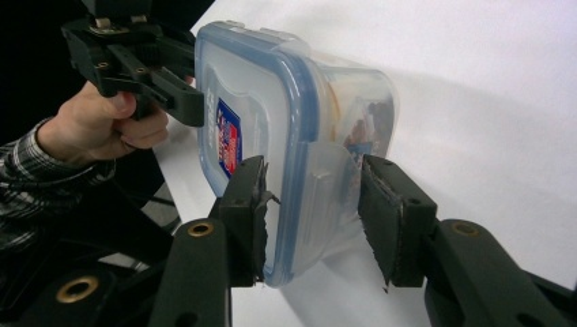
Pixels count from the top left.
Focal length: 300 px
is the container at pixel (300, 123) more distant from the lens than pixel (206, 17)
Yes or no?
No.
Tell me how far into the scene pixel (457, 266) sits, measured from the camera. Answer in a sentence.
In this image, the depth of pixel (457, 266) is roughly 6.0 centimeters.
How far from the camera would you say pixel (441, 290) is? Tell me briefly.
The camera is separated from pixel (441, 290) by 6.8 centimeters.
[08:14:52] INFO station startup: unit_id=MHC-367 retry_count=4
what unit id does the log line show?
the unit id in the log line is MHC-367.
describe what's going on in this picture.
a clear plastic container with a blue-rimmed lid is tipped on its side on a white surface, between the black jaws of a gripper. on the left, a hand with a checkered sleeve is by another black gripper that reaches toward the lid. the area beyond the edge of the white surface is dark.
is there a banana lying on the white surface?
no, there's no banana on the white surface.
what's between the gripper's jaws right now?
a clear plastic container with a blue-edged lid is between the jaws.
